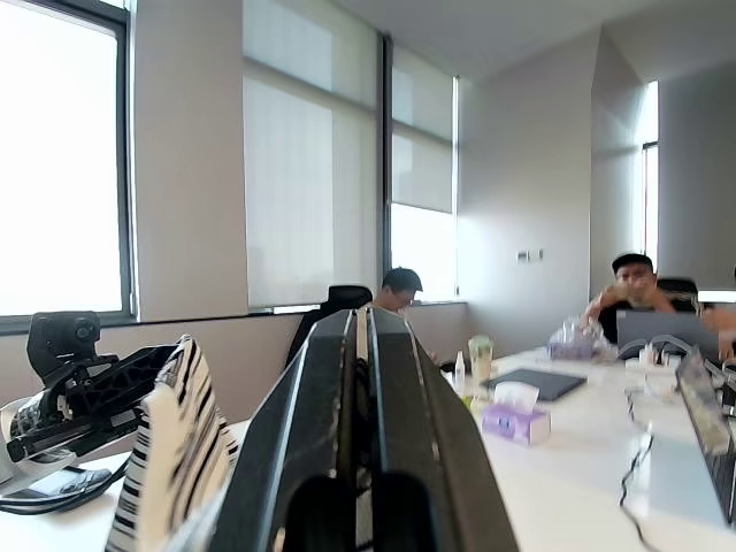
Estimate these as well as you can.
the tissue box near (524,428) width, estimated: 65 mm
